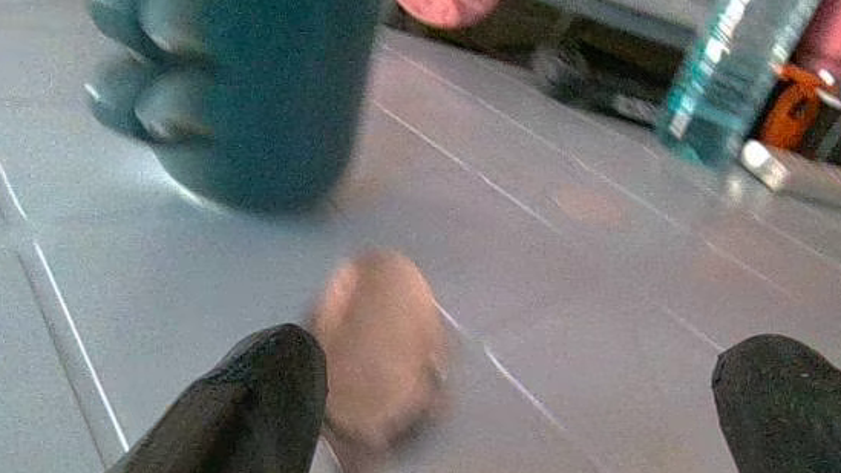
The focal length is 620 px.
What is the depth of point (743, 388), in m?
0.091
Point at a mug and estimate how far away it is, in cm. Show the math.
Pixel: (242, 77)
Edge pixels: (88, 85), (363, 85)
Size in the image = 363 − 88 = 275 px
Real size ≈ 7.8 cm
Depth = focal length × real size ÷ size in the image = 620 × 7.8 ÷ 275 = 17.6 cm
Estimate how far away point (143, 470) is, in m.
0.062
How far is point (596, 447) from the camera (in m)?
0.166
